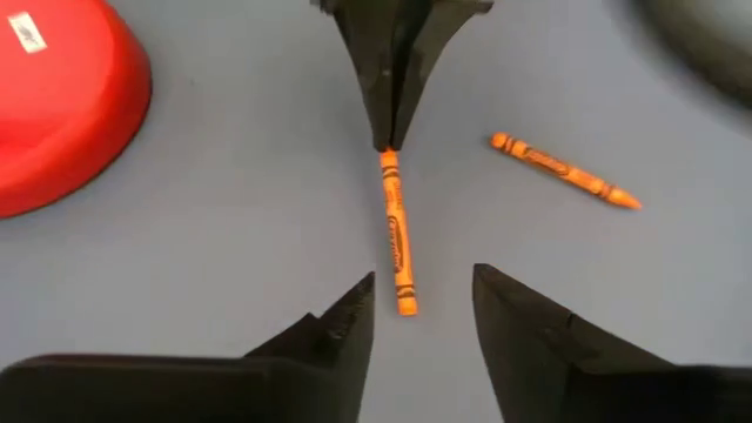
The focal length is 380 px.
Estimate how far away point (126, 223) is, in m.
0.193
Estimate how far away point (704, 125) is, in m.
0.250
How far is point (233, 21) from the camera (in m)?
0.246
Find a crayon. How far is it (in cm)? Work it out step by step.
Location: (397, 233)
Opposite edges: (388, 149), (408, 315)
Span in pixels = sqrt((408 - 388)**2 + (315 - 149)**2) = 167 px
Actual span ~ 8.4 cm
Distance from the camera = focal length * actual span / span in pixels = 380 * 8.4 / 167 = 19.1 cm
